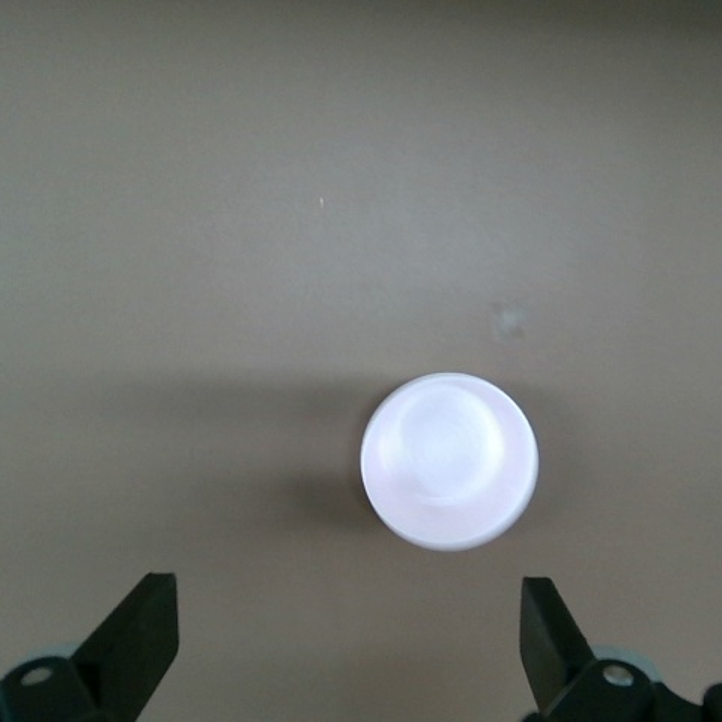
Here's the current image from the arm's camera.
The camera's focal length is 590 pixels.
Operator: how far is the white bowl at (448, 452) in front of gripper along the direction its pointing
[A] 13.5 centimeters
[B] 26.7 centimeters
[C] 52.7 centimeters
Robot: B
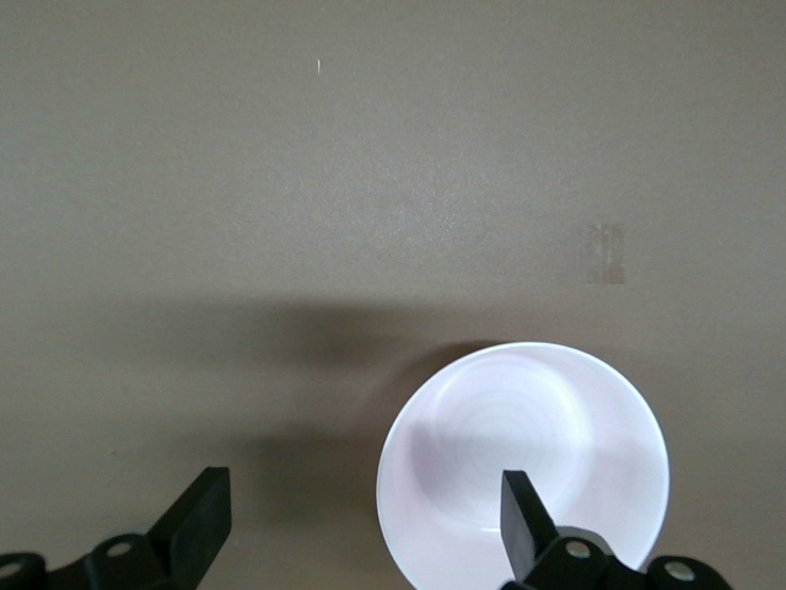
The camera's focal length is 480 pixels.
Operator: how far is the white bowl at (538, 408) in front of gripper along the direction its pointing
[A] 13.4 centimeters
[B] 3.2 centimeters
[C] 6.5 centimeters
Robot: C
